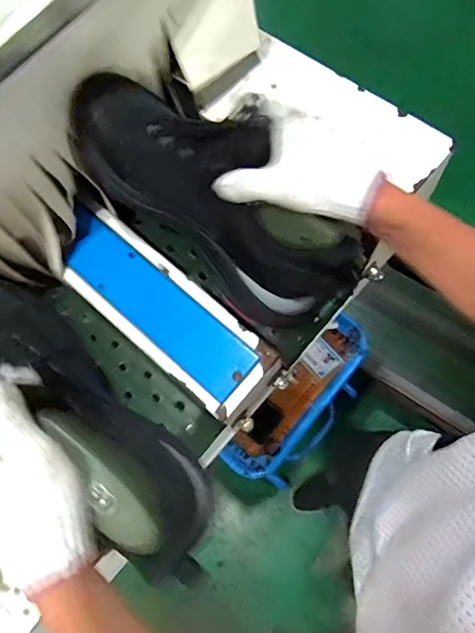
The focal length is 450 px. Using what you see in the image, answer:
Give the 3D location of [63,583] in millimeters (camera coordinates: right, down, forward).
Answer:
(-110, 168, 283)

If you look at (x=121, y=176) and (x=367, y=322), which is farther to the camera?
(x=367, y=322)

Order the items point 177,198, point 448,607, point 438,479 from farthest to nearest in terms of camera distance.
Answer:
point 177,198 > point 438,479 > point 448,607

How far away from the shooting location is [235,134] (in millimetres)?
408

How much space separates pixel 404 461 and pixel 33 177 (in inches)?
21.52

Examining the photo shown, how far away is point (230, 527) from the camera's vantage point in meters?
1.323

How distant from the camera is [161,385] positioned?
1.831ft

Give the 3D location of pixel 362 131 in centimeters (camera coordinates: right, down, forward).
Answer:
(14.6, -21.6, 52.3)

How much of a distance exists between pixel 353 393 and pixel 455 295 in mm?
992

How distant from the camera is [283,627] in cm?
124.2

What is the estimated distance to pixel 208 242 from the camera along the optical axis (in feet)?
1.600

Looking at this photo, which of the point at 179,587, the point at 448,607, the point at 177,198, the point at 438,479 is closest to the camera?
the point at 448,607

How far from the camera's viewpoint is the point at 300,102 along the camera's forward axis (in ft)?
1.802

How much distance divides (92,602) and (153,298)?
1.085ft

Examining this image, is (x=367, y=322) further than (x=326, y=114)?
Yes

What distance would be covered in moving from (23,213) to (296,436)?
0.601 m

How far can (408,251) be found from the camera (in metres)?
0.396

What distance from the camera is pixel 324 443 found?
1301mm

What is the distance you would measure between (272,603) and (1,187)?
1285 millimetres

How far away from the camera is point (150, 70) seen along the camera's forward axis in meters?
0.519

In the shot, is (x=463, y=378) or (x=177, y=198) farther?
(x=463, y=378)

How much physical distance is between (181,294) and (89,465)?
0.257m

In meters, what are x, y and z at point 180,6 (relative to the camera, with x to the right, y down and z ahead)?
(-0.061, -0.331, 0.477)
